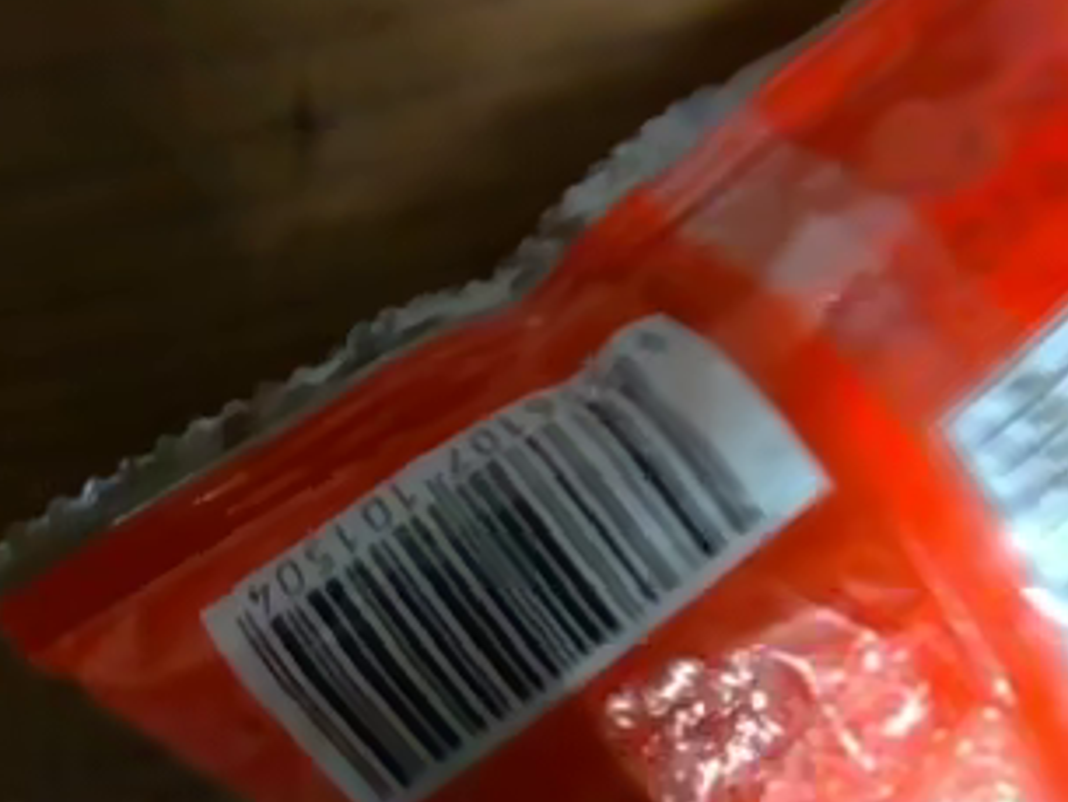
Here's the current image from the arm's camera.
Operator: Judging by the image, how wide do you think the small barcode at (470, 593) is? (Unit: mm)
Robot: 20 mm.
Operator: Estimate the physical length of the small barcode at (470, 593) from the picture. (Unit: mm)
Robot: 43 mm.
